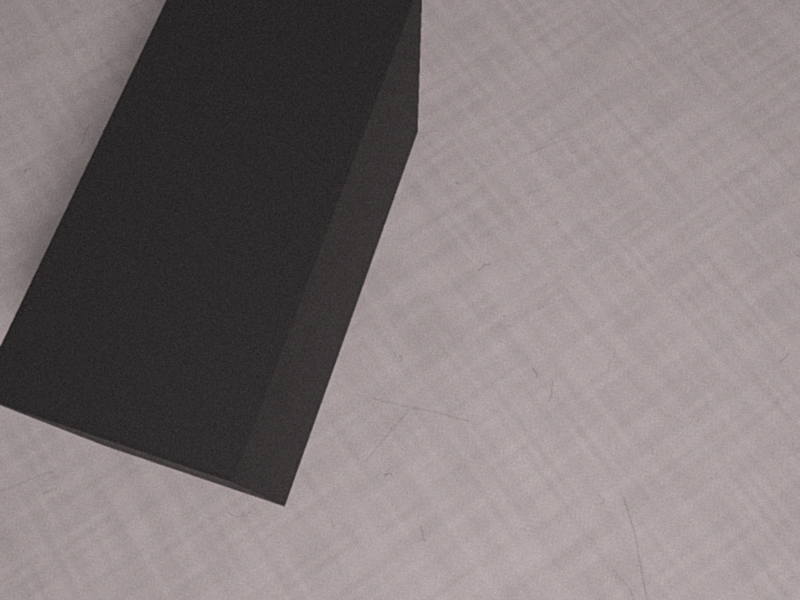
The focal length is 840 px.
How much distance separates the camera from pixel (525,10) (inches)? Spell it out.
eleven inches

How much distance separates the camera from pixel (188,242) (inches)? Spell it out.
seven inches

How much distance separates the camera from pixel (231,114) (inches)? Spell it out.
seven inches

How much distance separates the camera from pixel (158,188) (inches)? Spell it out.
seven inches

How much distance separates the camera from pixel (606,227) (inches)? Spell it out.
ten inches

